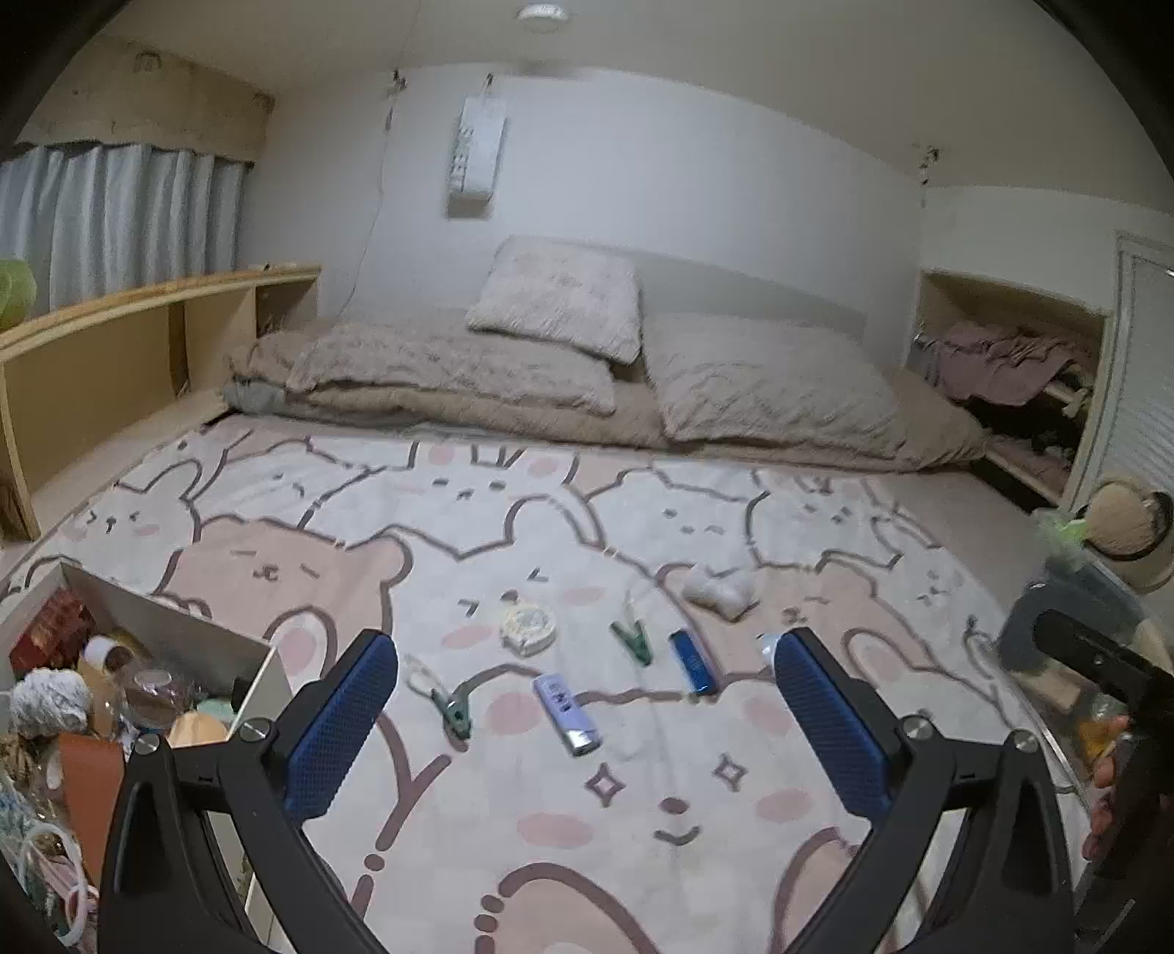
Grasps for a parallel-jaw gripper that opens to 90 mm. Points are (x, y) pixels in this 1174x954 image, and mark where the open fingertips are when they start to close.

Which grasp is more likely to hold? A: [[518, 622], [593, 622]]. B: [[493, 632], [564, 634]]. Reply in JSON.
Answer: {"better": "B", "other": "finger_hits_object"}

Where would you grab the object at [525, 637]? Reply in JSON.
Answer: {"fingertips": [[491, 628], [567, 632]]}

